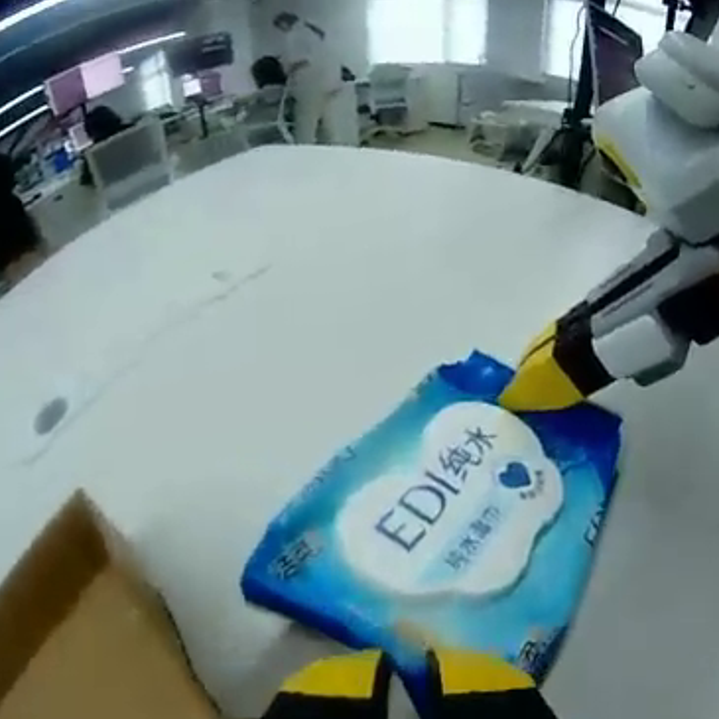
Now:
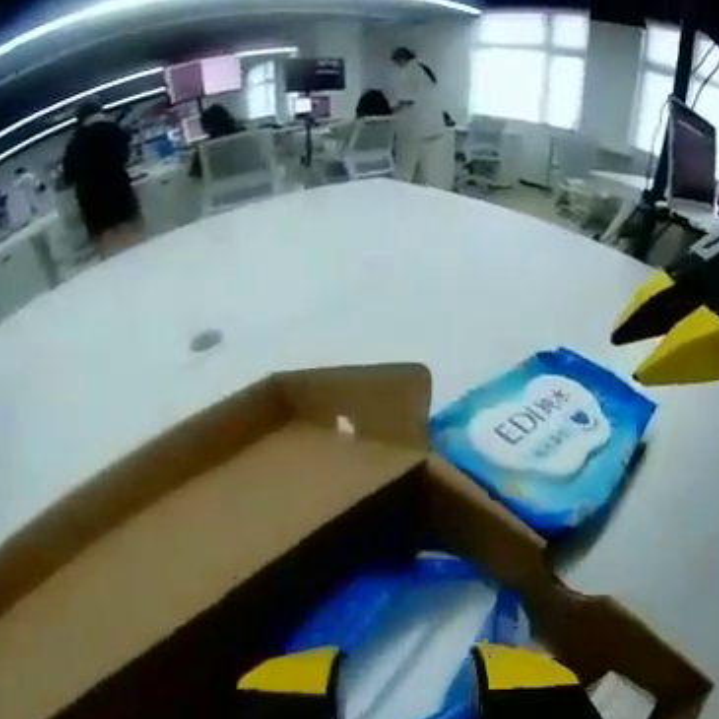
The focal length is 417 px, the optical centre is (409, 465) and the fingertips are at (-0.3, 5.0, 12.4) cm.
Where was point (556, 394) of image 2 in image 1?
[474, 437]
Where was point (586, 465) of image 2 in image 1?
[530, 563]
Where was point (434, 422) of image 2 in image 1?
[275, 531]
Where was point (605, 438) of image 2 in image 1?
[557, 504]
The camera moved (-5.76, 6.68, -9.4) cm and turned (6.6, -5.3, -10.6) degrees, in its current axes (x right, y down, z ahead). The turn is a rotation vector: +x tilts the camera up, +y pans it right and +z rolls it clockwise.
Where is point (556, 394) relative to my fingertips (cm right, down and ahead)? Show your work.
In image 1: (474, 437)
Lens distortion: small
Corrected for the turn = (474, 437) rotated by (-6.6, 5.3, 10.6) degrees = (514, 501)
Disparity in y = 501 - 394 = 107 px
Pixels from centre = 501 - 465 = 36 px
Depth = (focal length · move down - pixels from centre · move ahead) / disparity = (417 · 6.68 - 36 · (-9.4)) / 107 = (2785.56 - (-338.4)) / 107 = 3123.96 / 107 = 29.2 cm
Right of the camera ≈ 10.9 cm
Down from the camera ≈ -5.3 cm
Offset = (right, down, depth) - fingertips = (10.9, -5.3, 29.2) - (-0.3, 5.0, 12.4) = (11.2, -10.3, 16.8) cm
Would closing now pinch that exact spot? no
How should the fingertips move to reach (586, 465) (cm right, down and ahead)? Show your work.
In image 1: (530, 563)
Lens distortion: small
Corrected for the turn = (530, 563) rotated by (-6.6, 5.3, 10.6) degrees = (552, 645)
Disparity in y = 645 - 465 = 180 px
Pixels from centre = 645 - 465 = 180 px
Depth = (focal length · move down - pixels from centre · move ahead) / disparity = (417 · 6.68 - 180 · (-9.4)) / 180 = (2785.56 - (-1692)) / 180 = 4477.56 / 180 = 24.9 cm
Right of the camera ≈ 11.2 cm
Down from the camera ≈ 0.0 cm
Offset = (right, down, depth) - fingertips = (11.2, 0.0, 24.9) - (-0.3, 5.0, 12.4) = (11.5, -5.0, 12.5) cm
Would closing now pinch that exact spot? no
